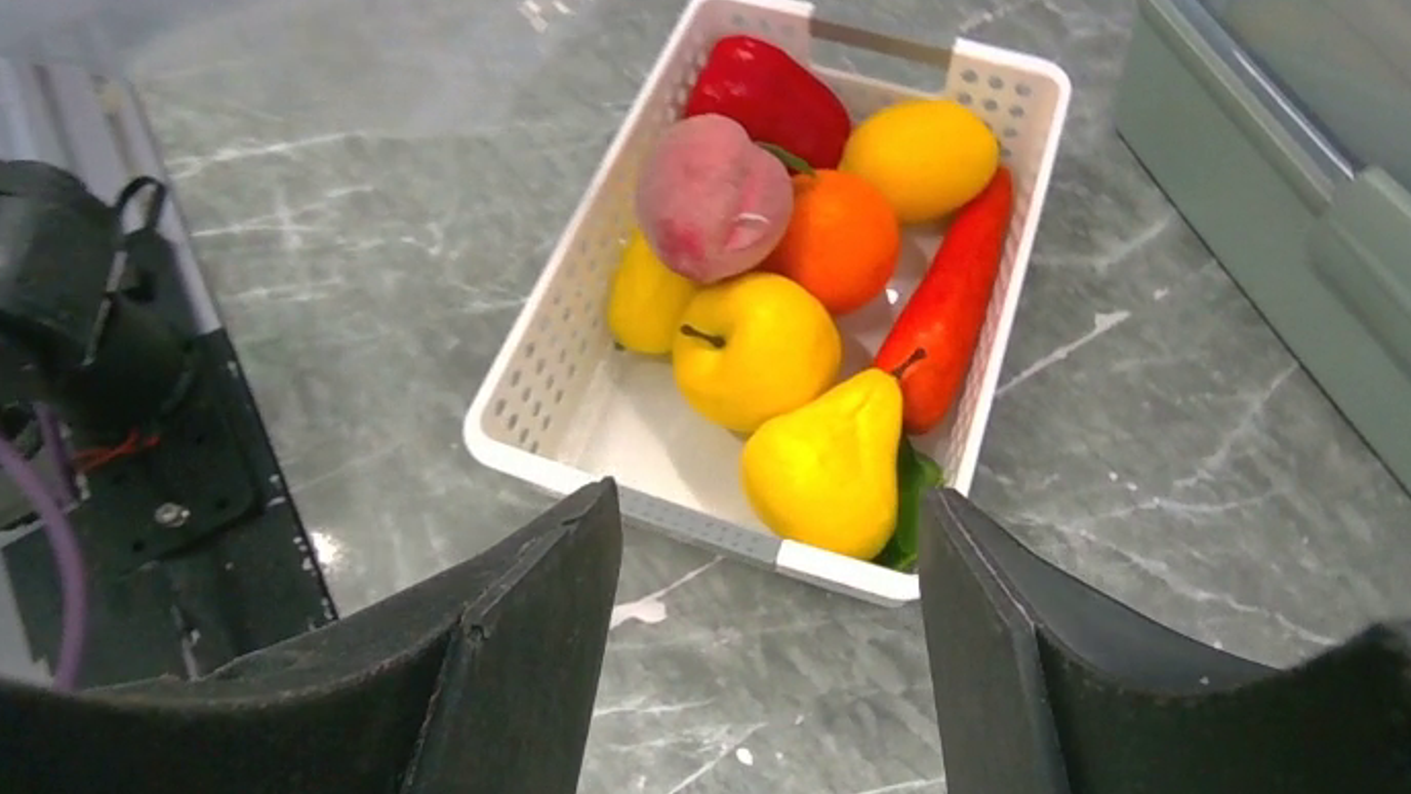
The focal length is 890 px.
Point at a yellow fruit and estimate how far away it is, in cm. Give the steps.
Location: (923, 150)
Endpoints: (876, 115), (972, 196)
Apparent size = sqrt((972 - 876)^2 + (196 - 115)^2) = 126 px
True size: about 6.7 cm
Distance = focal length * true size / apparent size = 890 * 6.7 / 126 = 47.3 cm
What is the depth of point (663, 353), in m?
0.48
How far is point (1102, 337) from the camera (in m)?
0.49
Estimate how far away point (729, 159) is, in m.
0.38
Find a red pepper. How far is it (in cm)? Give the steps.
Location: (753, 87)
Endpoints: (705, 70), (849, 128)
Apparent size = sqrt((849 - 705)^2 + (128 - 70)^2) = 155 px
True size: about 8.5 cm
Distance = focal length * true size / apparent size = 890 * 8.5 / 155 = 48.8 cm
